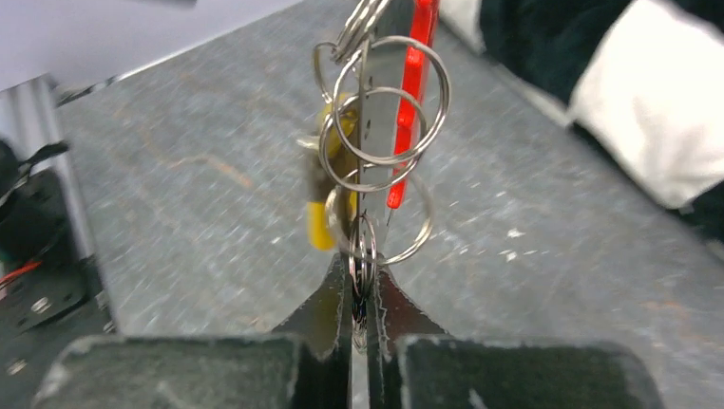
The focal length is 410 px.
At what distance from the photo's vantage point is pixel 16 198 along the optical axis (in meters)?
0.374

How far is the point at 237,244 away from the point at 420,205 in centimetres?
18.5

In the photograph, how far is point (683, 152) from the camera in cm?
32.7

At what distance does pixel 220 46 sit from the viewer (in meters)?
0.603

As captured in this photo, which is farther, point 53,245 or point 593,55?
point 53,245

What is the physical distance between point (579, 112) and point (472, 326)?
23.6 centimetres

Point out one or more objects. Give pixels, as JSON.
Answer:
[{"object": "keyring", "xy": [367, 267]}]

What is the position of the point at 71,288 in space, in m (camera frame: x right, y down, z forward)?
(-0.272, 0.079, 0.382)

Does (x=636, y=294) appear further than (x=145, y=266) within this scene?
No

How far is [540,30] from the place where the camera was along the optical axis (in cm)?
39.9

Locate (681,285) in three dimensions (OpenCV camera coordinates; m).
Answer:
(0.269, 0.068, 0.338)

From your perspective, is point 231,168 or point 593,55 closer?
point 593,55

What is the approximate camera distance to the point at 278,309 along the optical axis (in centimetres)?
36.0

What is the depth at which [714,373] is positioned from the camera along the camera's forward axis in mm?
298

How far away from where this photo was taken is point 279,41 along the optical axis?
595 mm

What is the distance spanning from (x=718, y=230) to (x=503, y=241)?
0.551 ft

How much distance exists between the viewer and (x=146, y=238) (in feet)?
1.372

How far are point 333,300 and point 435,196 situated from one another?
12.94 inches
